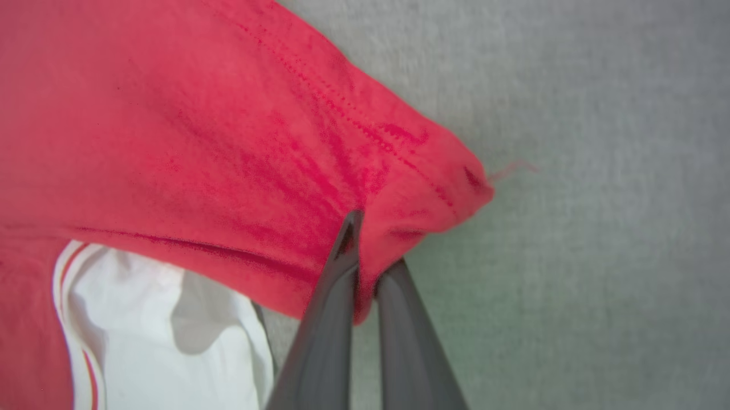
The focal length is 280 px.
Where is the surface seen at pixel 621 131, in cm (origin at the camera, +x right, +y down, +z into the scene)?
(9.5, -2.6, 9.9)

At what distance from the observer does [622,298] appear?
10.1 cm

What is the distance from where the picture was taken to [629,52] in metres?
0.10

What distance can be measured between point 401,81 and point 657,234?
0.372 feet

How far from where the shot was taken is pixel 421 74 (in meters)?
0.11

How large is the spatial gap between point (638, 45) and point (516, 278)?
99 mm

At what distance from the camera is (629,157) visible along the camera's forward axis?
98 mm

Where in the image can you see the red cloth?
[205,262]

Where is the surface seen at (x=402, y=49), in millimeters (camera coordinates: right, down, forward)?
(16, -62, 112)

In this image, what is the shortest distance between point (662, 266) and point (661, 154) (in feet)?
0.14

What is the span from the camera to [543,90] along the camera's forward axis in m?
0.10

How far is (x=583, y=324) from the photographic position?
104 millimetres

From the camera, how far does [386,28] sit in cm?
11.2

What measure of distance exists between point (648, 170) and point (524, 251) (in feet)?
0.17

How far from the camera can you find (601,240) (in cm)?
10.1
